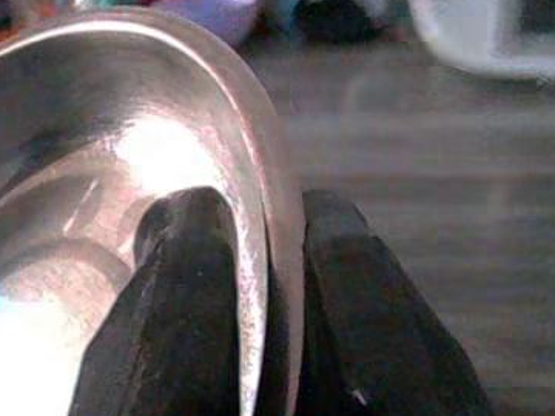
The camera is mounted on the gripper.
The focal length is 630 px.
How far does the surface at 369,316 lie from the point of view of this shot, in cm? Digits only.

6.9

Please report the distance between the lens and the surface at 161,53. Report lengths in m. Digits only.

0.127

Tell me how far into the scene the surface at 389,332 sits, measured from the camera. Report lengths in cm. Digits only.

6.7

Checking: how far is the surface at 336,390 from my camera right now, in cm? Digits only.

6.5

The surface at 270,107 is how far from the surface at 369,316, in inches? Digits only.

1.8

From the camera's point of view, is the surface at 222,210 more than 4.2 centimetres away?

yes

